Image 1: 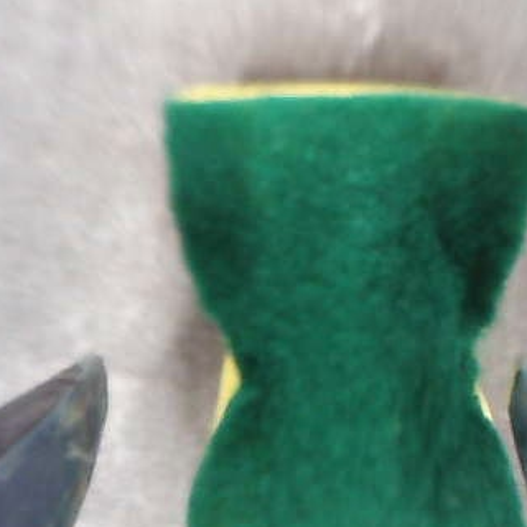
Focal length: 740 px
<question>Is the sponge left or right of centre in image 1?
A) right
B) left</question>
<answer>A</answer>
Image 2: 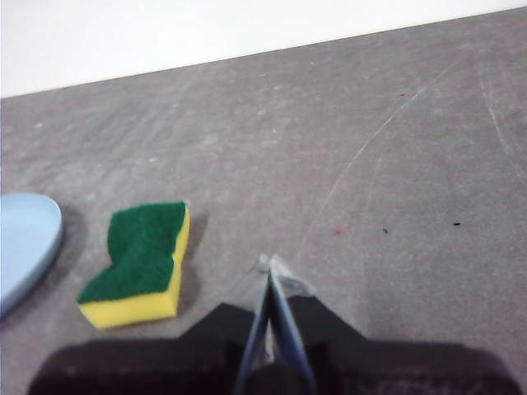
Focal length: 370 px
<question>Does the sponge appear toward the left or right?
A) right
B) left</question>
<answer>B</answer>
